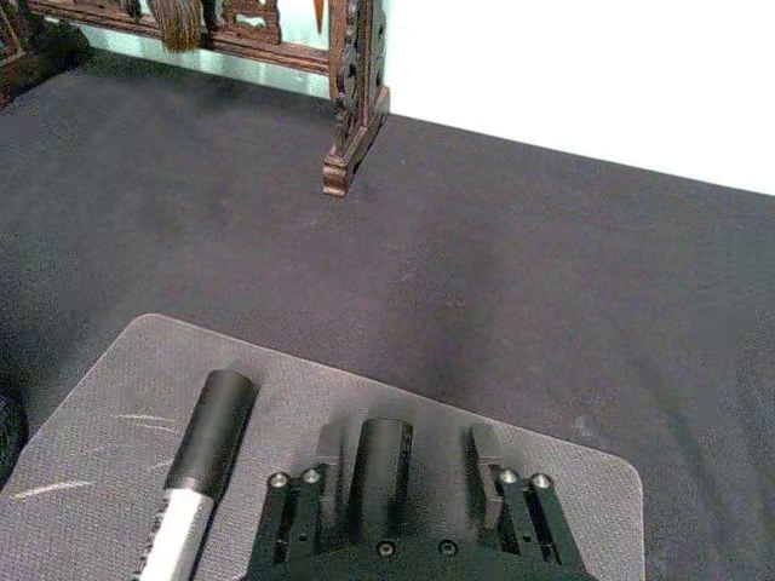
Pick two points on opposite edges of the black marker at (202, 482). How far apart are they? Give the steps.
Real size ≈ 2.0 cm
Opposite edges: (169, 470), (223, 491)
Size in the image = √((223 − 169)² + (491 − 470)²) = 58 px
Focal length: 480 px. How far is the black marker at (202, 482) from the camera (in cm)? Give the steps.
Depth = focal length × real size ÷ size in the image = 480 × 2.0 ÷ 58 = 16.6 cm
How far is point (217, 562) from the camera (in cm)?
16.1
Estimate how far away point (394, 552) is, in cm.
10.1
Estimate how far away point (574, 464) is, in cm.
19.0
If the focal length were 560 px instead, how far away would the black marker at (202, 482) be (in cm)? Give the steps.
Depth = focal length × real size ÷ size in the image = 560 × 2.0 ÷ 58 = 19.3 cm
